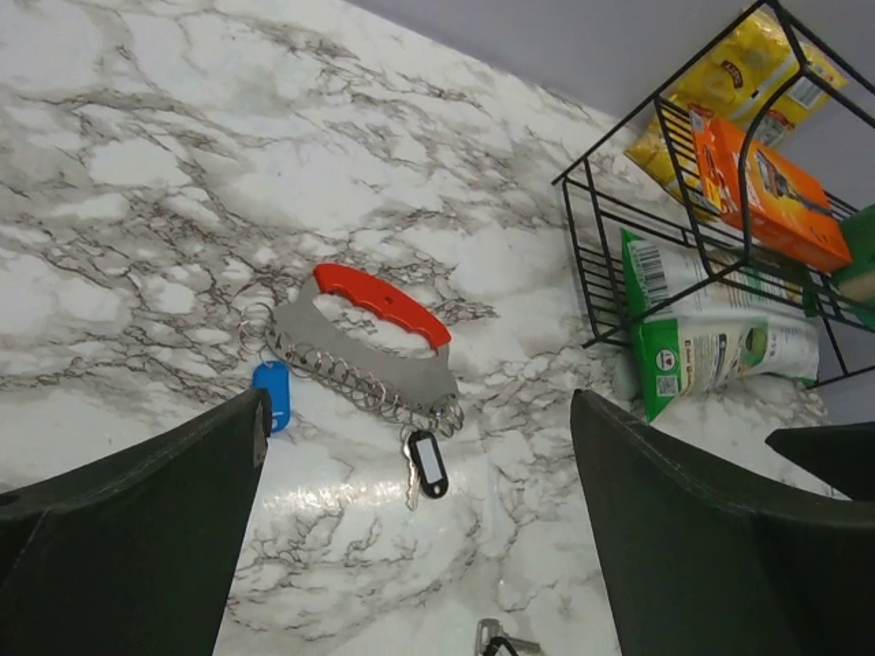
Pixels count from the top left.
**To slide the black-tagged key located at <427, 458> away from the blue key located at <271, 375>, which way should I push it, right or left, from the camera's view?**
right

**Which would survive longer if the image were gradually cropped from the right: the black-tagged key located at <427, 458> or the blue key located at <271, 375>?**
the blue key

